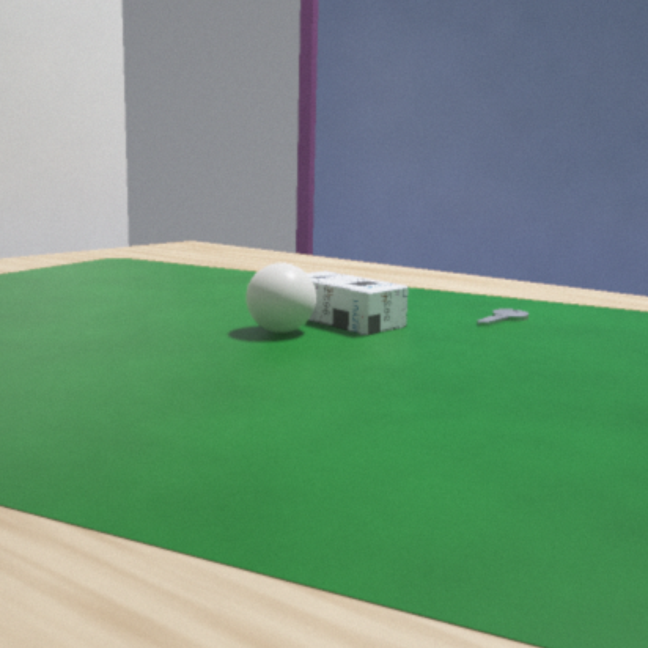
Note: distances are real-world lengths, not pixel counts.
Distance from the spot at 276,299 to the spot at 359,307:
5.1 cm
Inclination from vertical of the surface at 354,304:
0 degrees
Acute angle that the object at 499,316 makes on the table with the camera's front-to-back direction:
45 degrees
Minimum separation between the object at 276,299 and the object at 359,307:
1.2 cm
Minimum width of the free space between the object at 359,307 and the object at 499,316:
4.8 cm
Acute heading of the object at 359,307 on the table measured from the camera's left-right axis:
46 degrees
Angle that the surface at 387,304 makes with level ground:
90 degrees
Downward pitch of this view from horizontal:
13 degrees
